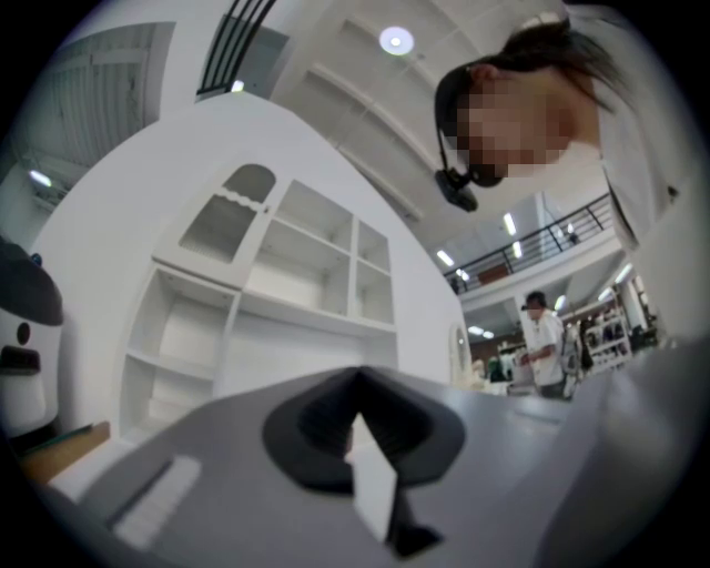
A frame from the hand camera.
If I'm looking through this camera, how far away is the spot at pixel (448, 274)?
516 cm
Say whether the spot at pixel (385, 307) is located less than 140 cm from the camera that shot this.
Yes
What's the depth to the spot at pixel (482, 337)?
597 cm
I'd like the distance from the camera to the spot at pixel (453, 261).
607 cm
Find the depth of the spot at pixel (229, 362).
51 cm
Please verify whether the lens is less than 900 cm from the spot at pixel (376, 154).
Yes
